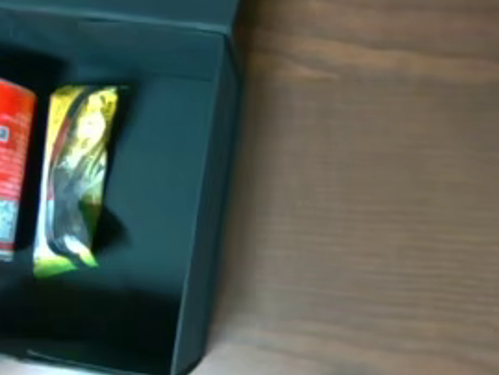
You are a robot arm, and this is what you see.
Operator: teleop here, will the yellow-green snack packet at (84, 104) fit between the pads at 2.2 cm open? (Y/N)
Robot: N
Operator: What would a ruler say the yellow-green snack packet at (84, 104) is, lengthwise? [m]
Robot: 0.112 m
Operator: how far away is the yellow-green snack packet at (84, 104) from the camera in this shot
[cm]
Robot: 35.0 cm
